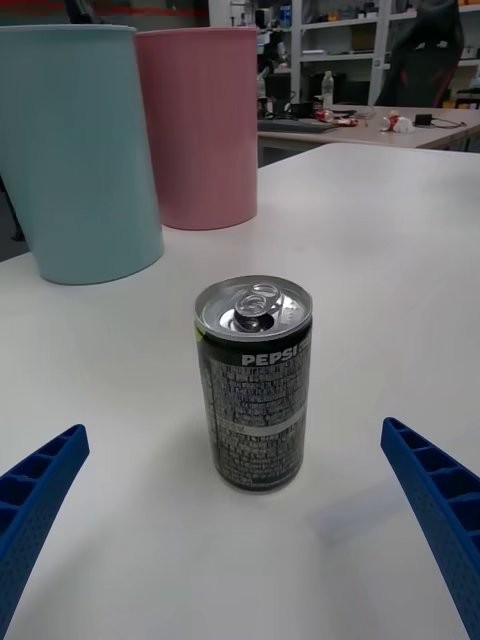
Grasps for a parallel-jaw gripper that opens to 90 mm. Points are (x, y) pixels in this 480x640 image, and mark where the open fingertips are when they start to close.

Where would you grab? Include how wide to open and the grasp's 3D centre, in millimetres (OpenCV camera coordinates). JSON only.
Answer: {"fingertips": [[180, 359], [331, 354]], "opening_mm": 72, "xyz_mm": [8, 17, 187]}

